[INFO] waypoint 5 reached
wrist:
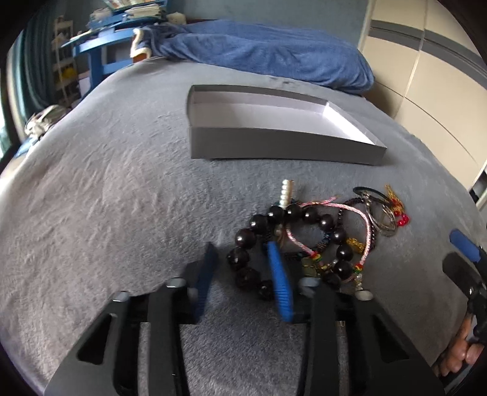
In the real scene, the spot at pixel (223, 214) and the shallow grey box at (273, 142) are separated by 9.2 centimetres, point to point.
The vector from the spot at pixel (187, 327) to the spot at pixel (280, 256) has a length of 6.7 centimetres.
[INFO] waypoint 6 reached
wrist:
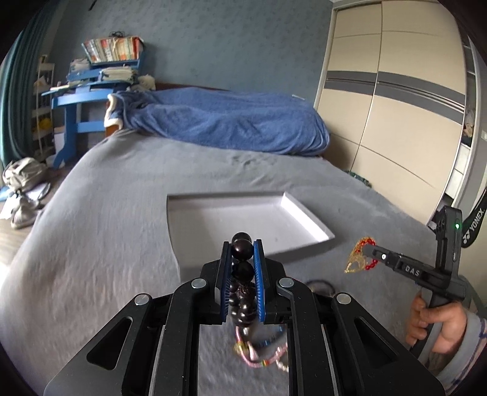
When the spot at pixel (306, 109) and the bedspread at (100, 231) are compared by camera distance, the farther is the spot at pixel (306, 109).
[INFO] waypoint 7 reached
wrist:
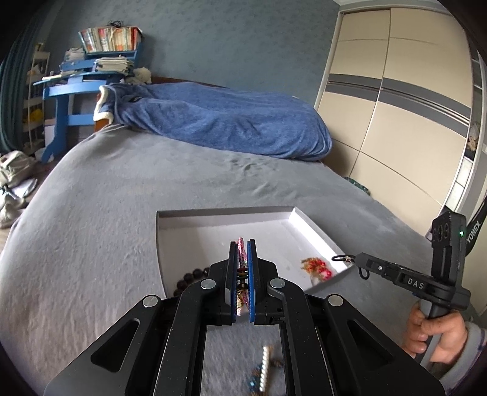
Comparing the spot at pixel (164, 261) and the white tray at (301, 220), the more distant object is the white tray at (301, 220).
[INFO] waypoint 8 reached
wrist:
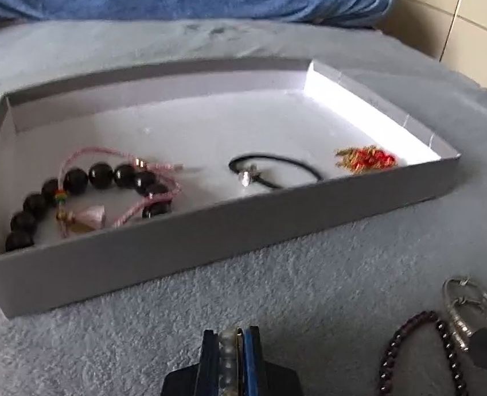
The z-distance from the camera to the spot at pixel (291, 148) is 25.6 centimetres.
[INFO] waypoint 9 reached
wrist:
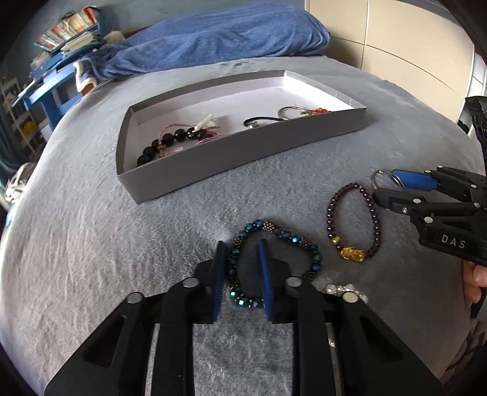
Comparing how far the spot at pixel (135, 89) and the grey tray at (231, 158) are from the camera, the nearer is the grey tray at (231, 158).
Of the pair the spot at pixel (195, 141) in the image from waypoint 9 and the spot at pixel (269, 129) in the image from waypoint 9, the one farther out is the spot at pixel (195, 141) in the image from waypoint 9.
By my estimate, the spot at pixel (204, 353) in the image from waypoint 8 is 9.8 centimetres from the camera.
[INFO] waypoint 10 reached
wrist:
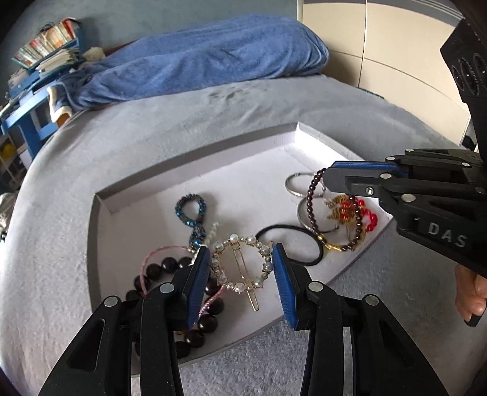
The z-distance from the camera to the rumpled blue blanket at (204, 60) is 67.5 centimetres.
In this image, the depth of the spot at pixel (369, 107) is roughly 49.8 centimetres.
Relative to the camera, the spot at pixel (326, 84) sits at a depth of 68.4 centimetres.
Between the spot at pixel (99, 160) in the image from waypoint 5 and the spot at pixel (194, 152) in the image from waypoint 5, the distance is 12.0 centimetres.
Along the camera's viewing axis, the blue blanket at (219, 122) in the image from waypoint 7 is 90.5 centimetres out.
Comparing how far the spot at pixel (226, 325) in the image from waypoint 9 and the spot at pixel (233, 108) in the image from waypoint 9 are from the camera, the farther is the spot at pixel (233, 108) in the image from waypoint 9.
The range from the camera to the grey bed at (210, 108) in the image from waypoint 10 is 43.0 centimetres.
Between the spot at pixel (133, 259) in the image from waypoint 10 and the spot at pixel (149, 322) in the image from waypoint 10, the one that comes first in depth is the spot at pixel (149, 322) in the image from waypoint 10.
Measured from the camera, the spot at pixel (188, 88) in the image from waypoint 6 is 111.1 centimetres away.
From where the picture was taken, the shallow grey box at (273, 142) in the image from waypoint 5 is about 18.3 centimetres away.
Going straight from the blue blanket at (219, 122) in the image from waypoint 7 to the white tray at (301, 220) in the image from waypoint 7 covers 72.4 centimetres.
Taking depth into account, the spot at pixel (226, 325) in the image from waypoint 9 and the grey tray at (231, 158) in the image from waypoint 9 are 12.5 centimetres apart.
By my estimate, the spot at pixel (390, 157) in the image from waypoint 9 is 17.9 centimetres from the camera.
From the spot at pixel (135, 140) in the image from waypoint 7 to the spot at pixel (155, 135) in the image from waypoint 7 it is 16.7 centimetres.
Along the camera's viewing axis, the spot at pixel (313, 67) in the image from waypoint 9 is 53.7 centimetres out.
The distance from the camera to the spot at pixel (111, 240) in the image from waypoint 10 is 16.9 centimetres.
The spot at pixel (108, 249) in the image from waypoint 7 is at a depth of 21.8 centimetres.
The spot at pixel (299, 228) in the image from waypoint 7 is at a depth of 39.8 centimetres.
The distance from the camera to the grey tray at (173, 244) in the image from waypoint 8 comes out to 13.7 centimetres.
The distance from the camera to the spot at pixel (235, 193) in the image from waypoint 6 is 41.9 centimetres.
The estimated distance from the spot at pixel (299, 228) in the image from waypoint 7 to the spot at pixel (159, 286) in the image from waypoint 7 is 30.4 centimetres.
